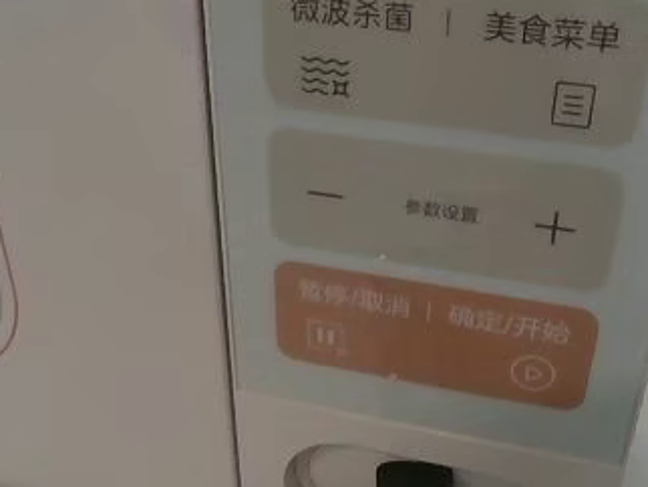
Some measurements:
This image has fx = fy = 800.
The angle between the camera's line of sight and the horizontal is 33°.
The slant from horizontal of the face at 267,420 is 88°.
